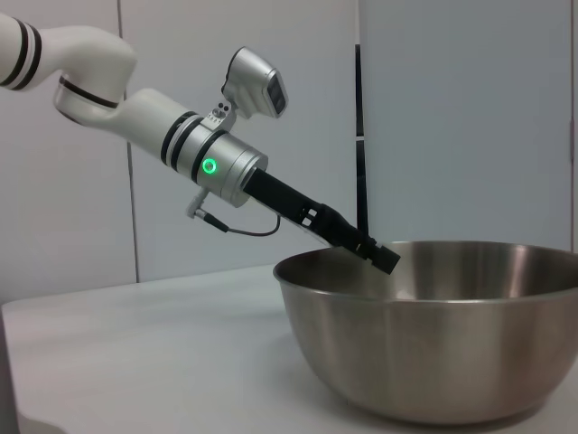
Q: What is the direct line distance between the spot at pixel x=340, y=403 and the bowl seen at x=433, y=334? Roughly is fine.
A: 124 mm.
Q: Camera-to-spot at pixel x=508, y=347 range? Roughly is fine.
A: 329 mm.
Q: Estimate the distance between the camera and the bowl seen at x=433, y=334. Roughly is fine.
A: 329 mm.
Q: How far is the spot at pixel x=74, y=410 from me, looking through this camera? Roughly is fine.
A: 424 mm.
